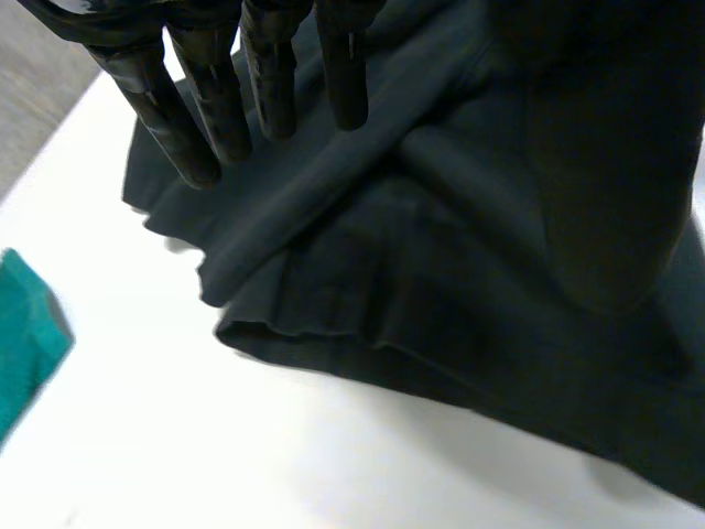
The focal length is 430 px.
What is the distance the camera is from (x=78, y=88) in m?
0.71

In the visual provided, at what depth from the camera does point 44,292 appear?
1.355ft

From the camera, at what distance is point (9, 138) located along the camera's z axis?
65.8 cm

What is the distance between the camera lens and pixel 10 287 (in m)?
0.45

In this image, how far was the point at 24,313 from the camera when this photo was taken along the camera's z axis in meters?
0.40

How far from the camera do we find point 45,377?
0.35 m

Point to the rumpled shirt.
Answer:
(441, 276)

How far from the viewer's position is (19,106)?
0.66 meters
